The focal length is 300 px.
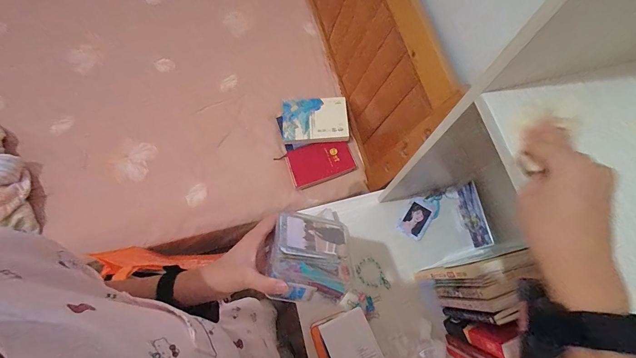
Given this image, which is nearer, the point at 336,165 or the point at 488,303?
the point at 488,303

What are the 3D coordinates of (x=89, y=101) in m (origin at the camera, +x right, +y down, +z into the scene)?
(-1.077, -0.368, 1.434)

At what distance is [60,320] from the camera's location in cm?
20.1

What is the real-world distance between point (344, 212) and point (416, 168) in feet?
0.706

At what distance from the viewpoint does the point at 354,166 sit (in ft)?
3.500

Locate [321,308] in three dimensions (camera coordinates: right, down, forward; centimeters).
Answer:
(0.8, 29.8, 69.9)

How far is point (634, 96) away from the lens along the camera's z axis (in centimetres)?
32.1

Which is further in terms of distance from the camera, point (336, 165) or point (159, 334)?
point (336, 165)

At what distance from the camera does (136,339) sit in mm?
230

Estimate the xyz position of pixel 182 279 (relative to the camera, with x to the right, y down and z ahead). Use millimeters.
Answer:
(-169, 126, 380)

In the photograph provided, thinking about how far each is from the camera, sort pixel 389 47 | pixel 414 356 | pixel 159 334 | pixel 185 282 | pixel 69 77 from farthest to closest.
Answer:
pixel 69 77 > pixel 389 47 > pixel 414 356 > pixel 185 282 > pixel 159 334

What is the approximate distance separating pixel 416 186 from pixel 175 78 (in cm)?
124.1

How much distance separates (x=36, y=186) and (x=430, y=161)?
1277 mm

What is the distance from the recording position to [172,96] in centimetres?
148.0

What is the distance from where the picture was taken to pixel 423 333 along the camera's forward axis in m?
0.680

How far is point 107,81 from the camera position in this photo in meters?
1.441

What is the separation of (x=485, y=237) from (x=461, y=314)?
18.4 centimetres

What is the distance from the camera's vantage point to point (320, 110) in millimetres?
1097

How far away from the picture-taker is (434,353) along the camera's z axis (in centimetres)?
67.7

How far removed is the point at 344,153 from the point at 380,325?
0.577 metres

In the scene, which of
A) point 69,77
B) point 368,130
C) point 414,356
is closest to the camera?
point 414,356

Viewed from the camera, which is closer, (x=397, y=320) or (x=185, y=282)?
(x=185, y=282)

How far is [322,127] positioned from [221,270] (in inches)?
30.38
